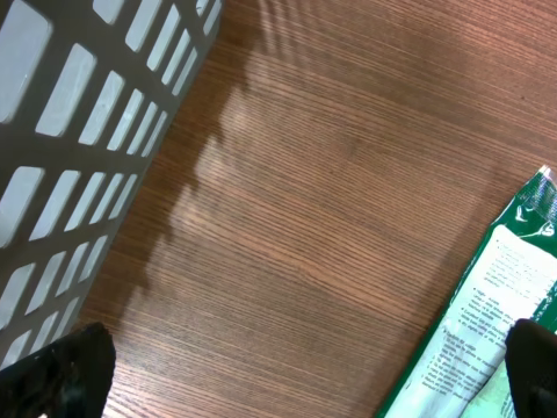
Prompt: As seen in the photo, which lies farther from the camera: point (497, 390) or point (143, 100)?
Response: point (497, 390)

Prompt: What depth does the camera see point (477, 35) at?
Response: 0.243 metres

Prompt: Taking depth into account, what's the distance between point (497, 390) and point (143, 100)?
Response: 0.275 metres

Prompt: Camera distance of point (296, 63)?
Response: 0.250 metres

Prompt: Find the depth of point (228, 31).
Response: 0.253 metres

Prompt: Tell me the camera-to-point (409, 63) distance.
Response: 0.246 metres

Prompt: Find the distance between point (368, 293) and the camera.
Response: 0.250 metres

